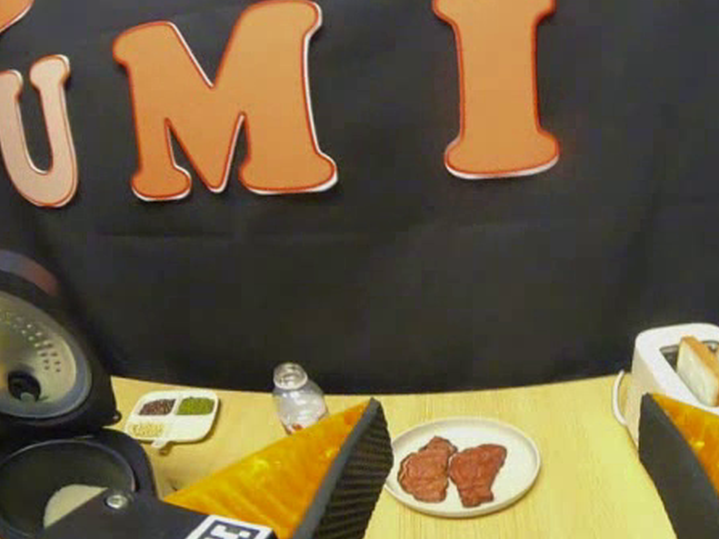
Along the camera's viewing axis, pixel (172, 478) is 26.1in out.
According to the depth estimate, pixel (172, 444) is 29.4in from the camera.
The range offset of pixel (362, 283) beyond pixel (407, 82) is 5.3in.
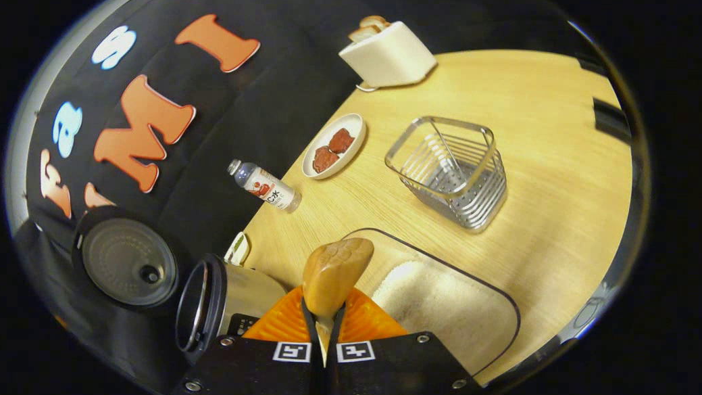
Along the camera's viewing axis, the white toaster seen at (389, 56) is 13.6in out.
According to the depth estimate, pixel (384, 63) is 14.9in from the camera.
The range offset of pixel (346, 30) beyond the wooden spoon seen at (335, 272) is 18.7in.
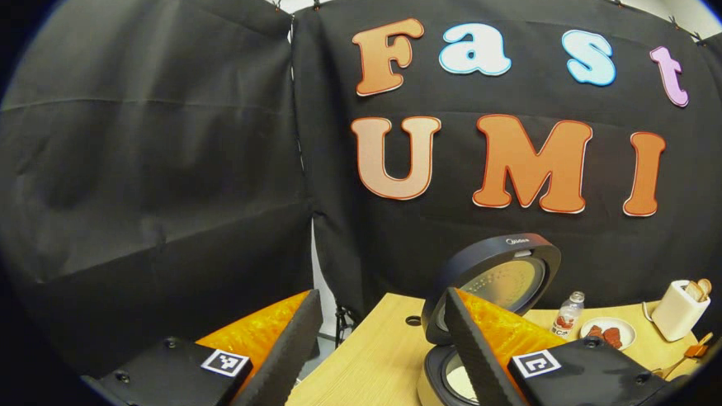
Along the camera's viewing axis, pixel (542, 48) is 20.9in out.
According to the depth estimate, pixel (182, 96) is 22.0in from the camera.
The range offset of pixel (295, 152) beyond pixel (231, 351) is 36.9in.
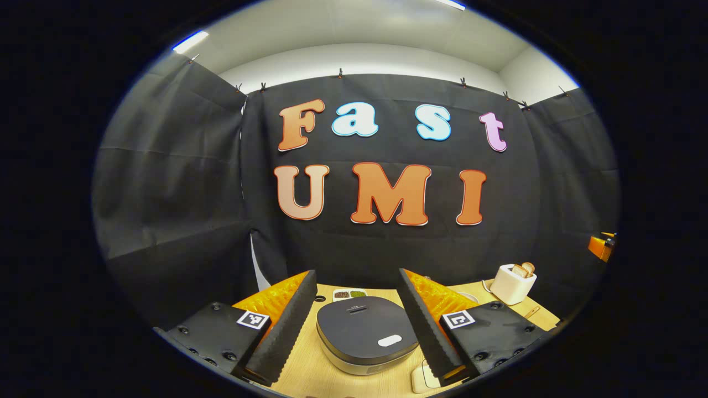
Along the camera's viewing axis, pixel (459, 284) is 28.0in out.
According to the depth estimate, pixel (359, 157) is 31.1in from the camera.
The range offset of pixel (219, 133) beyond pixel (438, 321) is 24.8in.
